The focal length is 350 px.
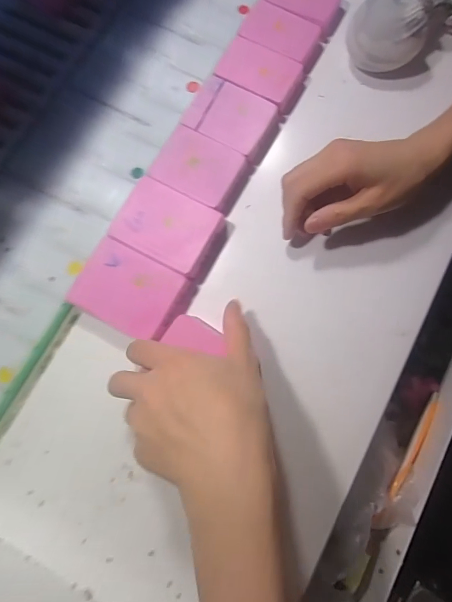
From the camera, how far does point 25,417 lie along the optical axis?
0.333m

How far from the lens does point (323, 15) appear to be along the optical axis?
11.05 inches

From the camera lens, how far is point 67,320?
1.084 ft

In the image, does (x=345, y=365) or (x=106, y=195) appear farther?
(x=106, y=195)

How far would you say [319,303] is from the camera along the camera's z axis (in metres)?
0.288

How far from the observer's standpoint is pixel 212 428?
0.682ft

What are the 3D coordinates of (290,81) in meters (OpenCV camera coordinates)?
(0.058, -0.200, 0.284)

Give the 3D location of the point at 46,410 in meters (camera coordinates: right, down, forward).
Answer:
(-0.134, 0.079, 0.330)

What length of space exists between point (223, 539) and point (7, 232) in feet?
0.955

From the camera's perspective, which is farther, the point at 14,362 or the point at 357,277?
the point at 14,362

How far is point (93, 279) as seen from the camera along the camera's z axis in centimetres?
30.6

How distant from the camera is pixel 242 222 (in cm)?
30.4

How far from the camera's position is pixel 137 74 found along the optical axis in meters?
0.324

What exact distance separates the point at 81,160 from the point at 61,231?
67 millimetres

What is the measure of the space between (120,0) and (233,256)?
0.950 feet

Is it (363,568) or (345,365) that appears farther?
(363,568)

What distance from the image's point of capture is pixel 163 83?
12.55 inches

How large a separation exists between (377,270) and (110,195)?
0.240m

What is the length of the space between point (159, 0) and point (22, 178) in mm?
214

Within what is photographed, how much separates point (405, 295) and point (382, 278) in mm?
23

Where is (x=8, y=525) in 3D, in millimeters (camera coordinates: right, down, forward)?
(-150, 157, 325)
